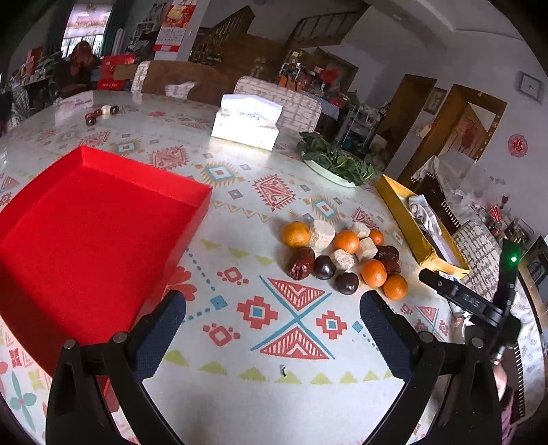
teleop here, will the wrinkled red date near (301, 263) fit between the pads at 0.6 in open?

no

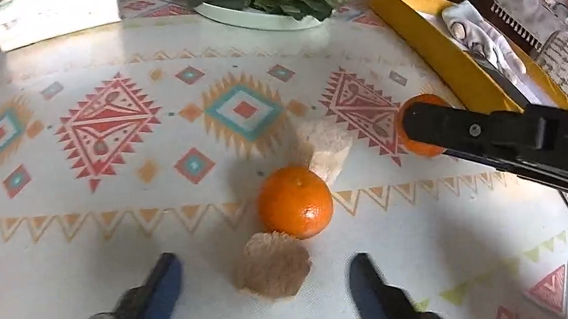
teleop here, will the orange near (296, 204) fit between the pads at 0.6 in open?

no

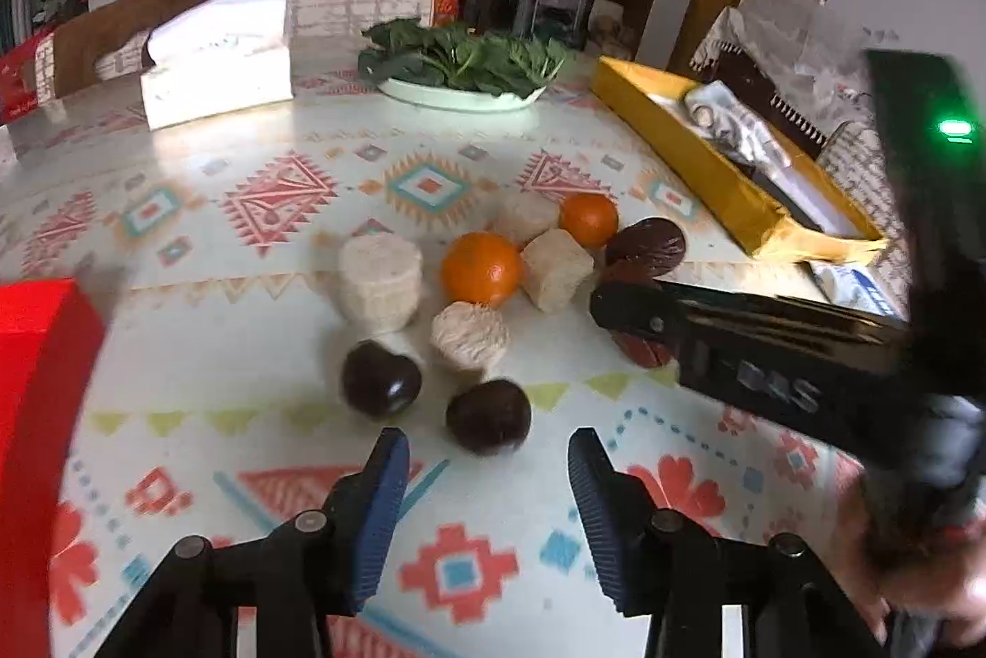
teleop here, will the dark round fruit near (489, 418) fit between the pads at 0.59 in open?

no

